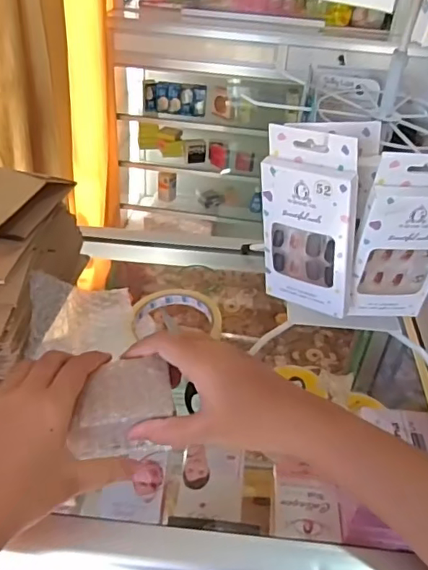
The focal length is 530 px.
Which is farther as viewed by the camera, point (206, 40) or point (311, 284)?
point (206, 40)

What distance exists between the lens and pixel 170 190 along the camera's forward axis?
205.4cm

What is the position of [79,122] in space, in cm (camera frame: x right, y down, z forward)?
(-39.5, -47.9, 153.0)

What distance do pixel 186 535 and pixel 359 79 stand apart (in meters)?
0.40

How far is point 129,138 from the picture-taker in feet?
6.95

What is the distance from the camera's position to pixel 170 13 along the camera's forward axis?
1679mm

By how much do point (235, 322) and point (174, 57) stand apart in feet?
3.17

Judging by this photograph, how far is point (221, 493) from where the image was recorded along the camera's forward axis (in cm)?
59.5

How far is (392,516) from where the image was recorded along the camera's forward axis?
351 millimetres

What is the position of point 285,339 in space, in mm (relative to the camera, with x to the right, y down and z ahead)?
(265, 201, 1959)

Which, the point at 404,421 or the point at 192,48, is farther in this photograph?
the point at 192,48

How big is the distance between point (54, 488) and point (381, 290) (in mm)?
278

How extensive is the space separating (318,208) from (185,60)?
156.6 cm

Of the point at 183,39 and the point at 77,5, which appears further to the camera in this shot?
the point at 183,39

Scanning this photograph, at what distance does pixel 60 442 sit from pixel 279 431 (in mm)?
150

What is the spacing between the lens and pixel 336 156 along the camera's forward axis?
0.35 metres

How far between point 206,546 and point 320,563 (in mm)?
81

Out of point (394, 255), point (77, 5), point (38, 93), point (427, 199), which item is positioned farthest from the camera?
point (77, 5)

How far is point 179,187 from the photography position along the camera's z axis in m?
2.04

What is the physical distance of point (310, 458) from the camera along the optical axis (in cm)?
37.0

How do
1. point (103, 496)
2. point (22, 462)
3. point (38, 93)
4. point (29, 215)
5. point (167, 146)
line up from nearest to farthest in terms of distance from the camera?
point (22, 462)
point (29, 215)
point (103, 496)
point (38, 93)
point (167, 146)

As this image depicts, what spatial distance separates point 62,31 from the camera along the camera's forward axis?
1.29 m

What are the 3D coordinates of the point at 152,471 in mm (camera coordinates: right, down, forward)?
(-72, 219, 623)
